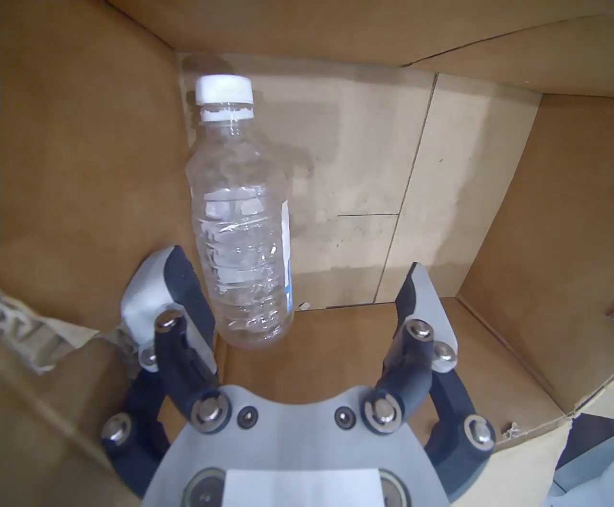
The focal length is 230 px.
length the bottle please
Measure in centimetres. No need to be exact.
18
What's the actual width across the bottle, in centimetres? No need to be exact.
6
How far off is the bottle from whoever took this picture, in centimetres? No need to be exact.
13
